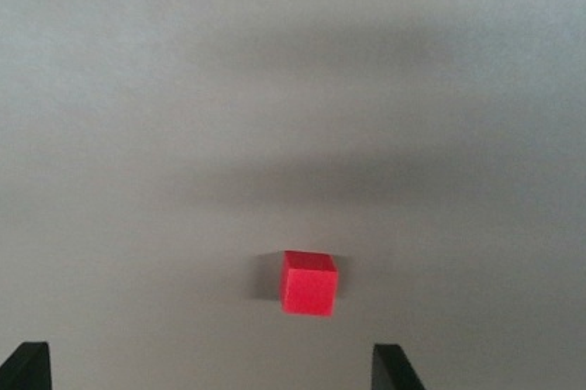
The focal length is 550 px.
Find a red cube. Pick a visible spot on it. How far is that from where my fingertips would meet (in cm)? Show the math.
Where the fingertips would meet: pixel (212, 378), depth ≈ 16.4 cm
Red cube: pixel (309, 282), depth ≈ 38.2 cm
Forward = object depth − fingertip depth = 38.2 − 16.4 = 21.8 cm
Right of the fingertips ≈ 5.4 cm
Down from the fingertips ≈ 1.5 cm
Distance = √(forward² + right² + down²) = √(21.8² + 5.4² + 1.5²) = 22.5 cm
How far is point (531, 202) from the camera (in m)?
0.408
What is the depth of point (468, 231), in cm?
41.2
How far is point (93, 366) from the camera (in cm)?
43.0
